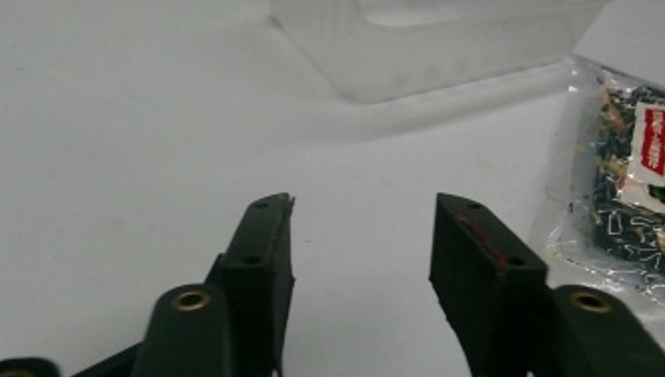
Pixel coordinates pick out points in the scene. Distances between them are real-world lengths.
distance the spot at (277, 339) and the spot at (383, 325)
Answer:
92mm
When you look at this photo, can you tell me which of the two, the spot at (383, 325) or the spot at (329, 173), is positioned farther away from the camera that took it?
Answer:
the spot at (329, 173)
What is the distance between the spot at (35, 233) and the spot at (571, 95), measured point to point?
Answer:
333mm
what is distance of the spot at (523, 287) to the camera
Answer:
72mm
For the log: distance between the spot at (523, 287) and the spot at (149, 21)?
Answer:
295mm
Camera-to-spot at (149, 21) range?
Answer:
288mm
